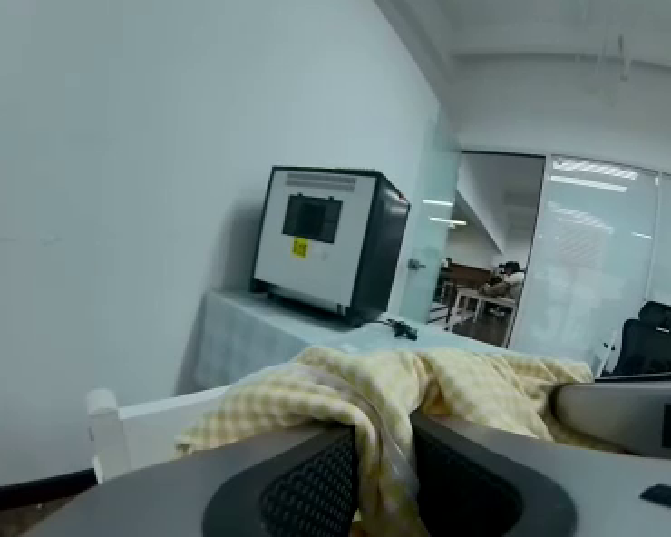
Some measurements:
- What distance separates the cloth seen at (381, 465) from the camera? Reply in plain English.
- It's 0.09 m away.
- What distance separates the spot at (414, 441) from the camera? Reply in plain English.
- It's 0.09 m away.
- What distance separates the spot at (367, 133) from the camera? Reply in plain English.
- It's 1.52 m away.
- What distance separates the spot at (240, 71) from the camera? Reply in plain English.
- It's 0.90 m away.
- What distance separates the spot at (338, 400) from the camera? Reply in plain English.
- It's 0.09 m away.
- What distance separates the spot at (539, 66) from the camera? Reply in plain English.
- It's 1.98 m away.
